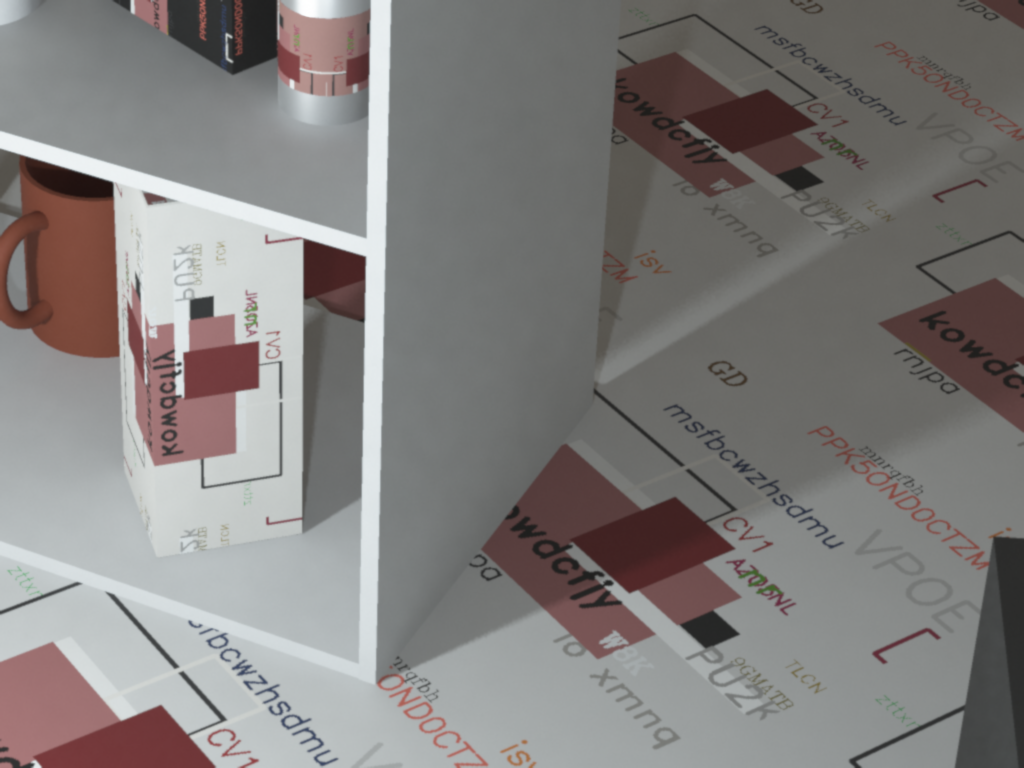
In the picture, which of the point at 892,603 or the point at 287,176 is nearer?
the point at 287,176

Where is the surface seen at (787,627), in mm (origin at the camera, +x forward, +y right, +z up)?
(1491, 131, -116)

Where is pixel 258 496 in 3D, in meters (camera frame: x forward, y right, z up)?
(1.497, -0.121, -0.054)

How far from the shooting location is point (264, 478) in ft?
4.894

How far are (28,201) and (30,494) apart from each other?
16.0 centimetres

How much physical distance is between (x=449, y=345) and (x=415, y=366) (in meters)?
0.037

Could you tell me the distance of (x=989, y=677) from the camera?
49.66 inches

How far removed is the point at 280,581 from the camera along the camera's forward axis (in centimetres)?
148.9

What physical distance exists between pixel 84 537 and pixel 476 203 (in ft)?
0.897

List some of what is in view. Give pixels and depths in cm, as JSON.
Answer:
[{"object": "box", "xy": [209, 373], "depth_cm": 144.6}]

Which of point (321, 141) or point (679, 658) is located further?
point (679, 658)

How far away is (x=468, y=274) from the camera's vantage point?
1406 mm

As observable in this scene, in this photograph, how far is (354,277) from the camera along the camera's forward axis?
172.0cm

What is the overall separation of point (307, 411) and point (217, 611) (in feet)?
0.541

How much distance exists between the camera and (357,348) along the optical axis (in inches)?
64.93

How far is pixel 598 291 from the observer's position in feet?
5.206

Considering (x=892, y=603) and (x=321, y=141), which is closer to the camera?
(x=321, y=141)

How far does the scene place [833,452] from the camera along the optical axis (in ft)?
5.271
